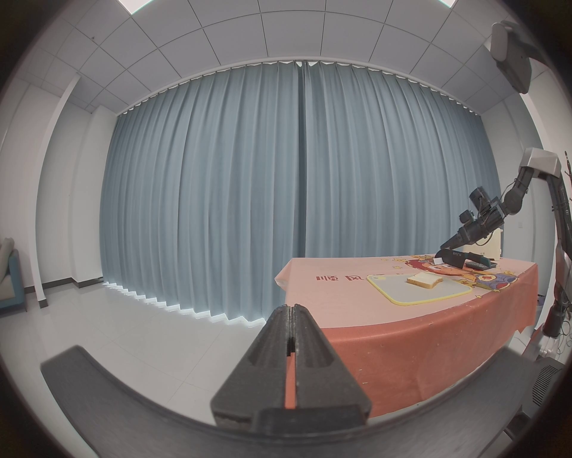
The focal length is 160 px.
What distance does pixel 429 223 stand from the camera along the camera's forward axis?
117.2cm

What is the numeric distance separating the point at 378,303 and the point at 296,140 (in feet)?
4.355

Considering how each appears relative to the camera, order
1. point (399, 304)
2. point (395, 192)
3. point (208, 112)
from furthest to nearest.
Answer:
1. point (208, 112)
2. point (395, 192)
3. point (399, 304)

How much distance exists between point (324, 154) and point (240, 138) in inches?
31.22

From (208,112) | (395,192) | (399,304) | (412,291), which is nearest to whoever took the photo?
(399,304)

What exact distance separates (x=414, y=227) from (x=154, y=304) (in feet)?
9.575

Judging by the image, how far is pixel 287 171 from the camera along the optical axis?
4.117 feet

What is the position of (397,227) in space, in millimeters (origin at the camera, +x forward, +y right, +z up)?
(1198, 987, 13)

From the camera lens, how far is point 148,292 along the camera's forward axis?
1.403 meters

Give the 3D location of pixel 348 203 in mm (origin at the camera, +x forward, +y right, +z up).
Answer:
(1255, 529, 215)

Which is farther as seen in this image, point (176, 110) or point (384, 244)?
point (176, 110)

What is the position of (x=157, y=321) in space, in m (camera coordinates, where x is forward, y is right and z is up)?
(1.093, -1.257, -0.910)

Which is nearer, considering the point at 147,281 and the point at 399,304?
the point at 399,304

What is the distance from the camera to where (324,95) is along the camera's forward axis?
1.216 metres

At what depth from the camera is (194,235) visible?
133.4 cm

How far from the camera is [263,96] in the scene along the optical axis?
1.270 metres

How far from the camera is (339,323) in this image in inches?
8.47

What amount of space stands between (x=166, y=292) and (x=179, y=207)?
95.0cm

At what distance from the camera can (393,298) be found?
0.889 feet

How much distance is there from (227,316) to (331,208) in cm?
139.1

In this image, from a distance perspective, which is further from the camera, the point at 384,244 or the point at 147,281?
the point at 147,281

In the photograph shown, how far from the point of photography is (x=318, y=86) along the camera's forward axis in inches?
48.86

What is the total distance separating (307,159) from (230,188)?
2.297 feet
